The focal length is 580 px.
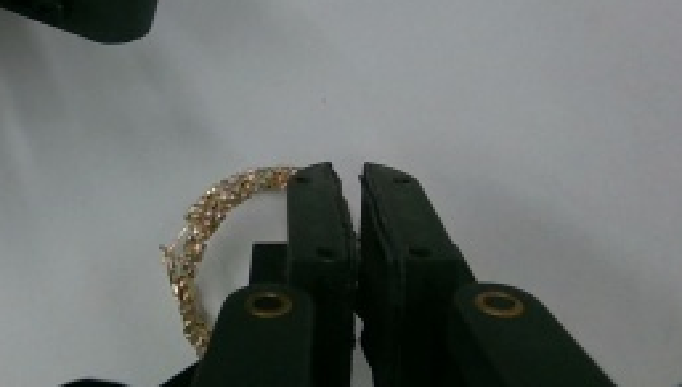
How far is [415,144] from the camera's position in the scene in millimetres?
138

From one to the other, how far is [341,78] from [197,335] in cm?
7.4

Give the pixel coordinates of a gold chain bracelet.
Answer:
(216, 221)

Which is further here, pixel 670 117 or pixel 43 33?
pixel 43 33

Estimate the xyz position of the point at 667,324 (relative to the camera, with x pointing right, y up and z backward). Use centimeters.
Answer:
(5.9, -2.4, -10.9)

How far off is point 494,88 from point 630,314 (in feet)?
0.188

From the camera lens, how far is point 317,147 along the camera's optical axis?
14.4 cm

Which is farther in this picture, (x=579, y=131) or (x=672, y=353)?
(x=579, y=131)

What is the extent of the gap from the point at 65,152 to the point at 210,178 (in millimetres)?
51

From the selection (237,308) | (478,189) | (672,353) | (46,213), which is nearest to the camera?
(237,308)

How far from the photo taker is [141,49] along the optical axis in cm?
17.5

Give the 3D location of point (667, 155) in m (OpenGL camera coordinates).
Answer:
(0.066, 0.008, -0.123)

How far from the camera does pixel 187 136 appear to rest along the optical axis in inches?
6.10

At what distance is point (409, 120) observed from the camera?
14.1 centimetres

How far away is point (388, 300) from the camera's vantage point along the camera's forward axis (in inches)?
3.07

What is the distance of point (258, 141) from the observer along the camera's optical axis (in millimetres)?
149

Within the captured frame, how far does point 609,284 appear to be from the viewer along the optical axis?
0.376ft

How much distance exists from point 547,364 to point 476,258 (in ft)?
0.203
